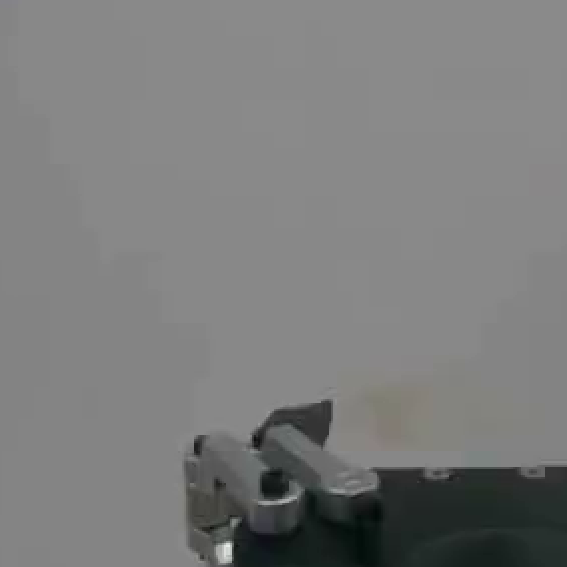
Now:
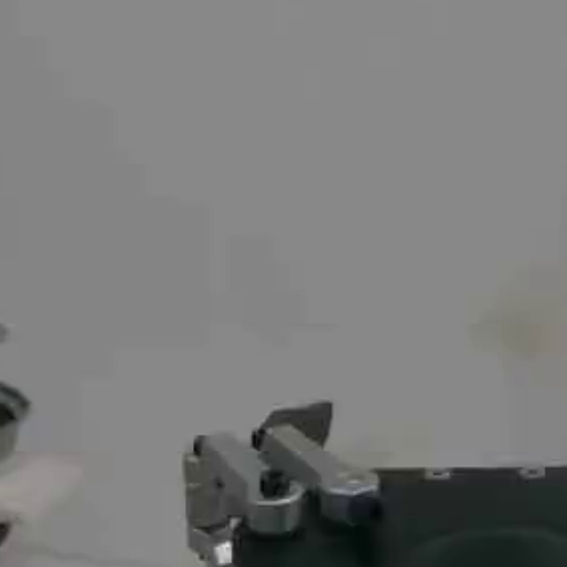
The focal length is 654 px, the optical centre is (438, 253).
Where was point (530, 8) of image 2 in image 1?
[386, 95]
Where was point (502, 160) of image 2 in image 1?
[363, 244]
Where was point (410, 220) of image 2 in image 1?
[271, 308]
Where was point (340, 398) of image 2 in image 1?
hidden
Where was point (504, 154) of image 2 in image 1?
[365, 238]
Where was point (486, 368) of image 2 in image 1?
[353, 455]
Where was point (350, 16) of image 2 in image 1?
[205, 106]
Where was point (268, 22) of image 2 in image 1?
[121, 114]
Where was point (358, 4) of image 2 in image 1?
[213, 94]
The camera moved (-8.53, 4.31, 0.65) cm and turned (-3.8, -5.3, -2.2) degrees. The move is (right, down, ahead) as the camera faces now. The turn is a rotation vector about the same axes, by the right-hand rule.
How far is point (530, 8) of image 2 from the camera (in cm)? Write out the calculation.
Same point in image 1: (386, 95)
Lens distortion: small
With the camera's turn undone = (386, 95) rotated by (3.8, 5.3, 2.2) degrees = (453, 48)
Disparity in x = 453 − 530 = -77 px
Pixels from centre = 453 − 438 = 15 px
Depth = (focal length × move right − pixels from centre × move ahead) ÷ disparity = (654 × (-8.53) − 15 × 0.65) ÷ (-77) = (-5578.62 − 9.75) ÷ (-77) = -5588.37 ÷ (-77) = 72.6 cm
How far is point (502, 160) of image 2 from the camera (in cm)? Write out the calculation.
Same point in image 1: (363, 244)
Lens distortion: small
With the camera's turn undone = (363, 244) rotated by (3.8, 5.3, 2.2) degrees = (425, 199)
Disparity in x = 425 − 502 = -77 px
Pixels from centre = 425 − 438 = -13 px
Depth = (focal length × move right − pixels from centre × move ahead) ÷ disparity = (654 × (-8.53) − (-13) × 0.65) ÷ (-77) = (-5578.62 − (-8.45)) ÷ (-77) = -5570.17 ÷ (-77) = 72.3 cm
